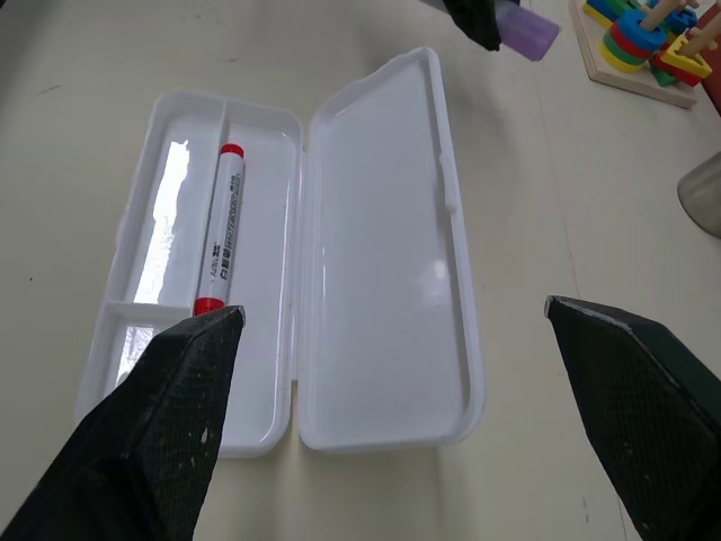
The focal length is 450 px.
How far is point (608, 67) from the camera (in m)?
0.43
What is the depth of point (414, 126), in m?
0.22
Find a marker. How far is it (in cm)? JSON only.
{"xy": [221, 237], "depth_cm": 22.7}
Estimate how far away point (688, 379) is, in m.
0.06
